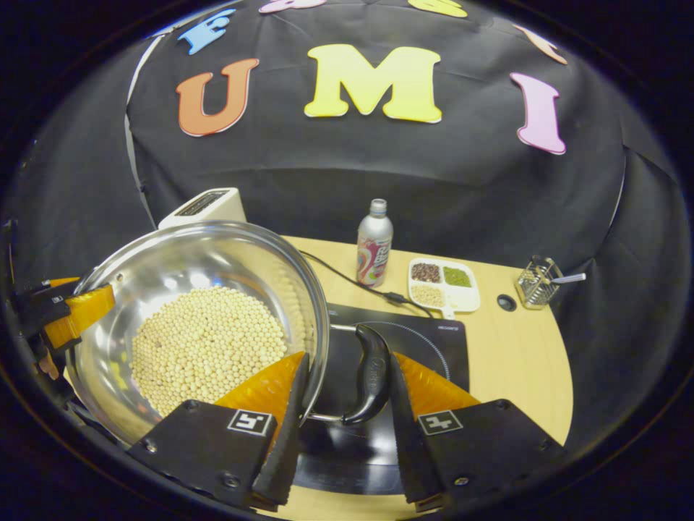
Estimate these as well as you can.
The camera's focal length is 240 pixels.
- How far is it from the induction cooktop @ [440, 339] over to the bottle @ [374, 243]? Roughly is fine.
- 22 centimetres
- As seen in the photo, which lies farther from the camera: the induction cooktop @ [440, 339] or the snack tray @ [442, 284]?
- the snack tray
- Which is farther out, the bottle @ [374, 243] or the spot at [309, 144]?
- the spot at [309, 144]
- What is the distance between the camera and the spot at [495, 212]? Roughly is fine.
- 57 centimetres
- How far are the spot at [226, 357] and the snack tray @ [442, 284] from each other? Roughly is fine.
- 44 centimetres
- Which of the spot at [274, 303] or the spot at [492, 230] is the shorter distance from the camera?
- the spot at [274, 303]
